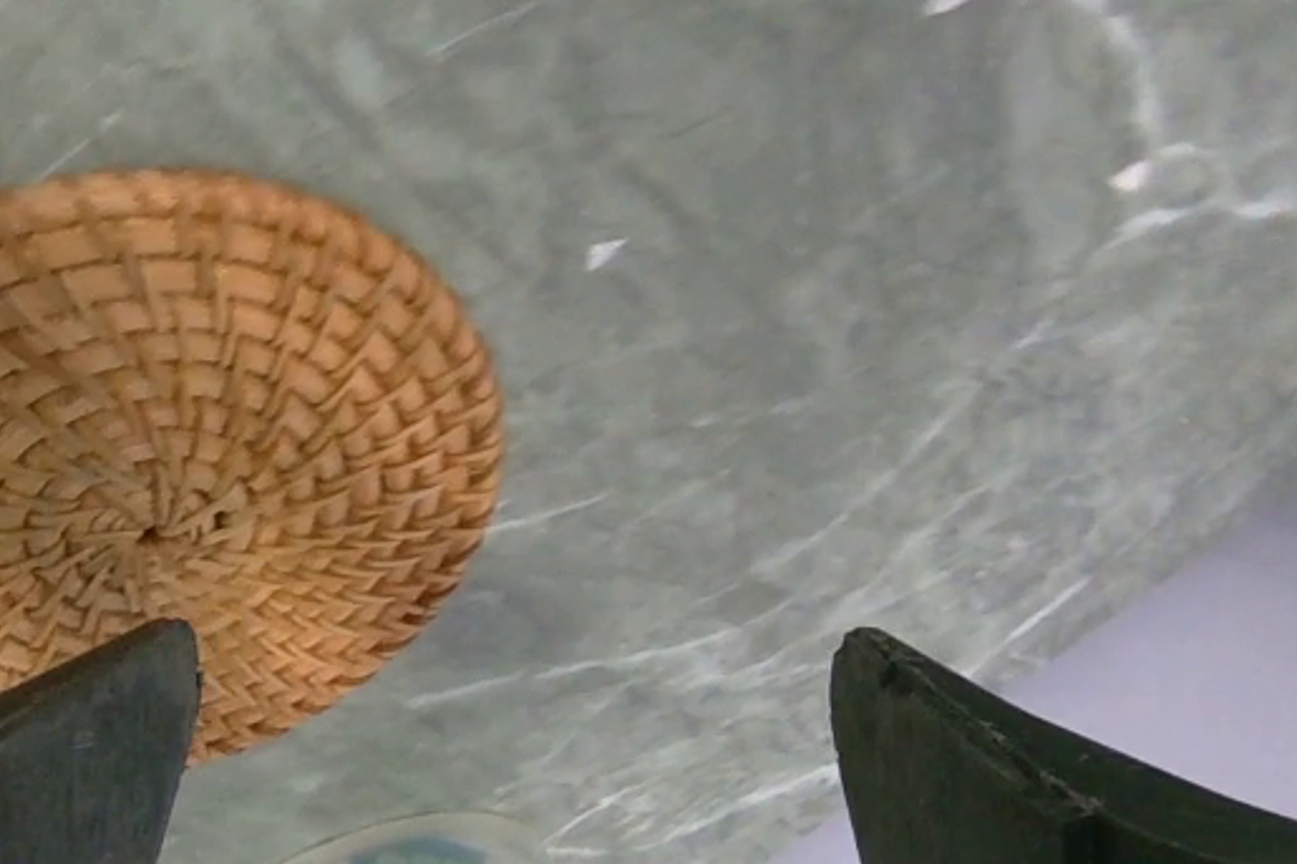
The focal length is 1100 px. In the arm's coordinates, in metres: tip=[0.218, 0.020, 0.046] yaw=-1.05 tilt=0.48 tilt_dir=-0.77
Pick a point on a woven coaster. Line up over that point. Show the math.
Woven coaster: at (122, 409)
Where the gripper would land: (415, 492)
Error right in the image ≈ -0.039 m
Error up in the image ≈ 0.029 m
Image right, in the arm's axes = (cos(yaw), sin(yaw)) = (cos(-1.05), sin(-1.05)) = (0.498, -0.867)
Image up, in the arm's axes = (-sin(yaw), cos(yaw)) = (0.867, 0.498)
Move = error right × image right + error up × image up = -0.039 × (0.498, -0.867) + 0.029 × (0.867, 0.498) = (0.006, 0.048) m
Target = tip + move = (0.218, 0.020) + (0.006, 0.048) = (0.224, 0.068) m
Distance to move = √(0.006² + 0.048²) = 0.048 m
Lined up before moving (within 0.02 m)? 0.048 ≥ 0.02, so no
